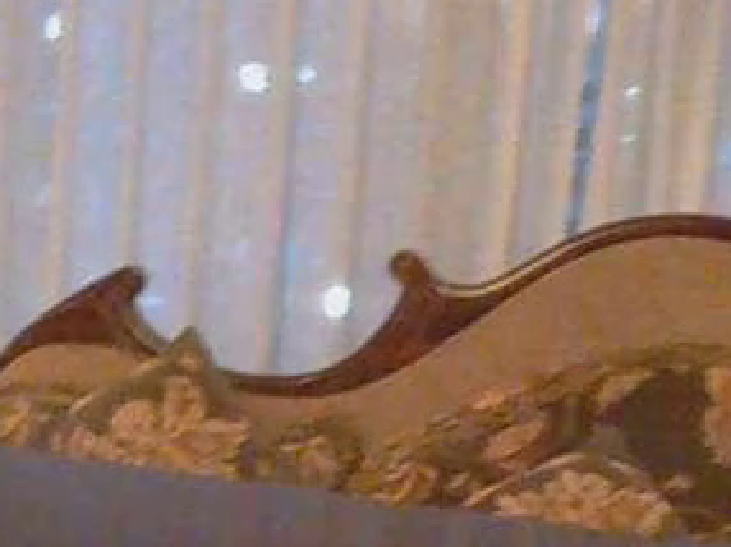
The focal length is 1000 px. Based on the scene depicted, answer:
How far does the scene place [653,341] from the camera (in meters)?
1.749

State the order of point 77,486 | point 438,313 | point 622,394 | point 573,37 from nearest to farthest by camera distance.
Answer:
point 77,486 < point 622,394 < point 438,313 < point 573,37

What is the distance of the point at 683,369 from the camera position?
5.172 ft

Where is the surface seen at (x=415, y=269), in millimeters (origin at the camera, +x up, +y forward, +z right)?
(3, 1928, 94)

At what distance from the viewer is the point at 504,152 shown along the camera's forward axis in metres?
2.502

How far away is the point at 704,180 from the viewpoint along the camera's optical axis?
244.7 cm

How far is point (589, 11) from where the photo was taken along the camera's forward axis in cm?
248.6

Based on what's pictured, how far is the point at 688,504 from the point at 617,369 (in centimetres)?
24.3

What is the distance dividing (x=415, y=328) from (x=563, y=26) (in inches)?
37.79

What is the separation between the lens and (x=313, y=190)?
2.615 meters

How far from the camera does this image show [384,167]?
2.580 meters

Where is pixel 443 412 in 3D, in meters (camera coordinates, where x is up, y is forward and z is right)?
(-0.254, 1.803, 0.141)

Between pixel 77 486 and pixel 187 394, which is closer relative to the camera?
pixel 77 486

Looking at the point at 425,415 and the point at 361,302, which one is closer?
the point at 425,415

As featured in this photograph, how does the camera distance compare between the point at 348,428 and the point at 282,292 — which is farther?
the point at 282,292

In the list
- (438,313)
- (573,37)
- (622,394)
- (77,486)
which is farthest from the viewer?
(573,37)

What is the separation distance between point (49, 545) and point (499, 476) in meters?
1.165

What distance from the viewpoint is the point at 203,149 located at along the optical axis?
2.663 metres

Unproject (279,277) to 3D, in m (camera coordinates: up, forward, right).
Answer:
(-0.015, 2.631, -0.224)

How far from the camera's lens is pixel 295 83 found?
8.590 feet

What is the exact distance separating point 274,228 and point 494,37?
28.18 inches

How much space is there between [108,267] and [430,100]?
0.948m

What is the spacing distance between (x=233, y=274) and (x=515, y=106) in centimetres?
82.6
